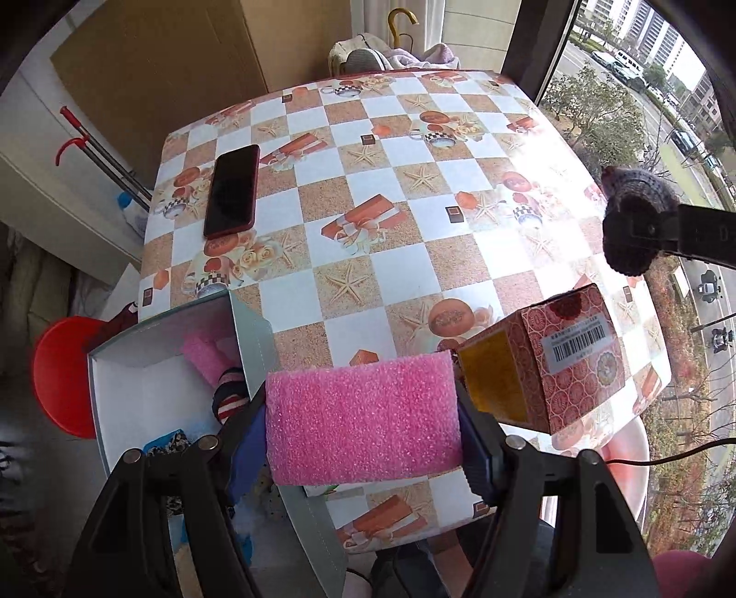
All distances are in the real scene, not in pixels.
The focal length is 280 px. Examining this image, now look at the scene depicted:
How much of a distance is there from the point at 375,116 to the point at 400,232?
0.235 metres

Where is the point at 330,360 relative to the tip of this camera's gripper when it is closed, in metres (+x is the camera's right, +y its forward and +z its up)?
(-0.031, 0.153, -0.013)

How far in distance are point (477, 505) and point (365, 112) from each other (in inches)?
22.33

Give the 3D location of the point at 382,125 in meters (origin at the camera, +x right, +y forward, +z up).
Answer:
(0.034, 0.372, 0.296)

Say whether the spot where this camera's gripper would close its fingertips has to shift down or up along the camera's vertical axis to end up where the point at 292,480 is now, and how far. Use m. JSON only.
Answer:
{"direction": "down", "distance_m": 0.024}

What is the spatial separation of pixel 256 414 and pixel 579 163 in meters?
0.609

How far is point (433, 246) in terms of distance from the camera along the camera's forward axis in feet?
1.027

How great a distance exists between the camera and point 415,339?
0.940 feet

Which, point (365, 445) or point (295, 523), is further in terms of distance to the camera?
point (295, 523)

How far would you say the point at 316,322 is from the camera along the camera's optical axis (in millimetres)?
294

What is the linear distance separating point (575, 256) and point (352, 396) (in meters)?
0.384

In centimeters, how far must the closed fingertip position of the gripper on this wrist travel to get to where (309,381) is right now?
4.2

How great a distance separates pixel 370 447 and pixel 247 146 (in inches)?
18.35

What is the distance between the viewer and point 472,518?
0.227 metres

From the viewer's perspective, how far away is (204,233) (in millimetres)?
323

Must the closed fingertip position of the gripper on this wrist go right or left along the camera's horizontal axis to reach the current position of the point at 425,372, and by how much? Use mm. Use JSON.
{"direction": "right", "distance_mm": 22}

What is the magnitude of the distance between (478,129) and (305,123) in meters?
0.287

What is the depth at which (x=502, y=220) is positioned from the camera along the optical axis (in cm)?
32.1

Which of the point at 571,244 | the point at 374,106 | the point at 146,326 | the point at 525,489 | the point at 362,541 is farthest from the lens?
the point at 374,106

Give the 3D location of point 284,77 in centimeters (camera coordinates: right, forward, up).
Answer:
(-20.1, 52.9, 62.4)

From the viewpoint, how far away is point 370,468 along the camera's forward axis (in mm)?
84

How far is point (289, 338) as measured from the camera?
29.1 centimetres

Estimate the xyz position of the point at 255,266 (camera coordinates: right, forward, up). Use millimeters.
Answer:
(-124, 314, 56)

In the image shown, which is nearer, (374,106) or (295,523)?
(295,523)

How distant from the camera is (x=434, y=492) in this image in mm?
238

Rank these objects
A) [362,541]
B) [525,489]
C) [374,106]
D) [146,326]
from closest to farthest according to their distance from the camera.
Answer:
[525,489], [146,326], [362,541], [374,106]

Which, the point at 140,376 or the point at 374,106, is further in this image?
the point at 374,106
